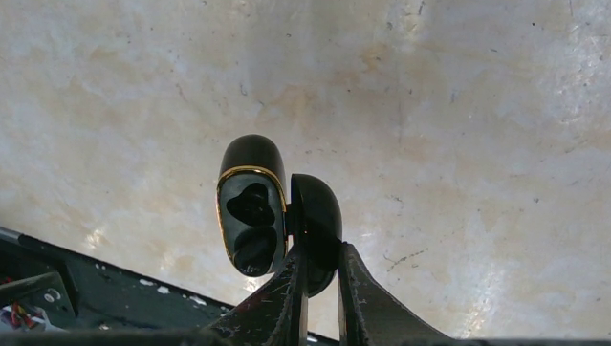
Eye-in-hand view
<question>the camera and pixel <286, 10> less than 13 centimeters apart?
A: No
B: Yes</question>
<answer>A: No</answer>
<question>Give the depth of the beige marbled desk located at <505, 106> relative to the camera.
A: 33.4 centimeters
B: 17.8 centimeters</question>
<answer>B: 17.8 centimeters</answer>
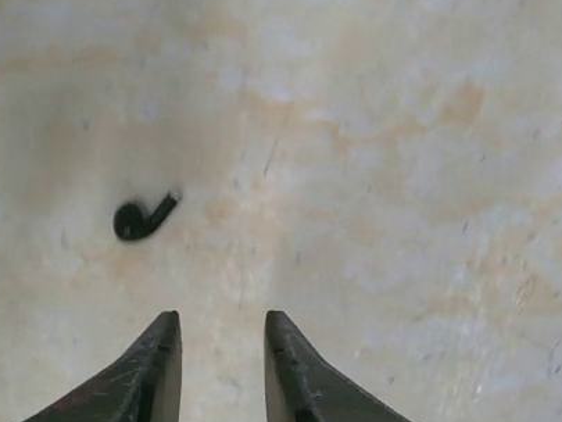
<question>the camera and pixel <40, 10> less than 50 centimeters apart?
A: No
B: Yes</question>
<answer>B: Yes</answer>
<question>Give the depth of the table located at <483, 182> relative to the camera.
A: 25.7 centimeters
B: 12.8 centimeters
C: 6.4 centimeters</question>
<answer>A: 25.7 centimeters</answer>
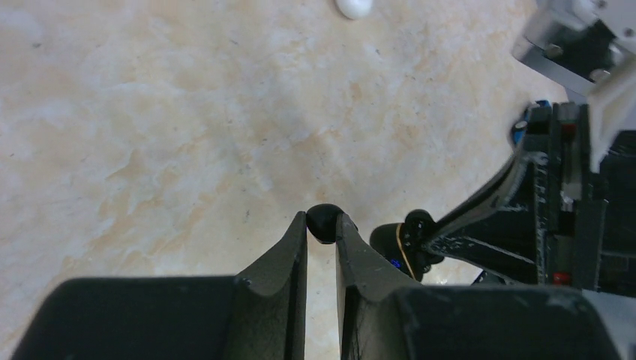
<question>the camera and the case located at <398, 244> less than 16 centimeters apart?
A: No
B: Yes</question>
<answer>A: No</answer>
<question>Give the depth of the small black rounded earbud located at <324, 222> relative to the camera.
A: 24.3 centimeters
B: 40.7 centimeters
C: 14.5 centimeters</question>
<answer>C: 14.5 centimeters</answer>
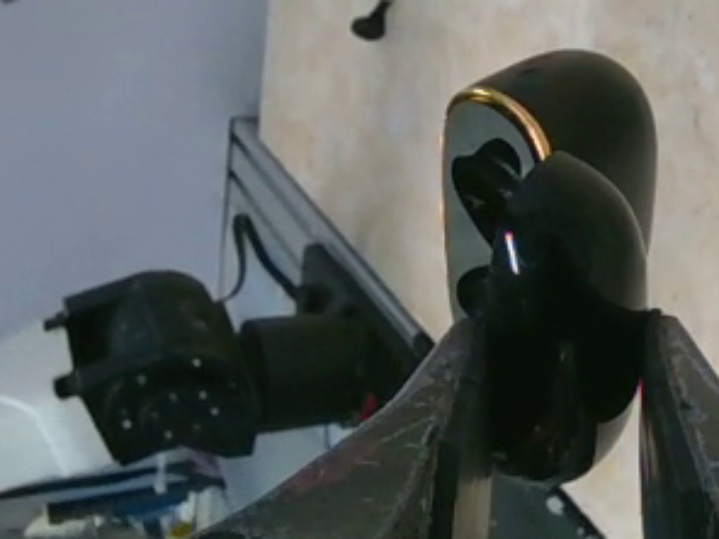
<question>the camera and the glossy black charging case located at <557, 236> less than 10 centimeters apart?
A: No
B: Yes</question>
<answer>A: No</answer>
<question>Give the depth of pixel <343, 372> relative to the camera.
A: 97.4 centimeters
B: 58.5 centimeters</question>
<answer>B: 58.5 centimeters</answer>
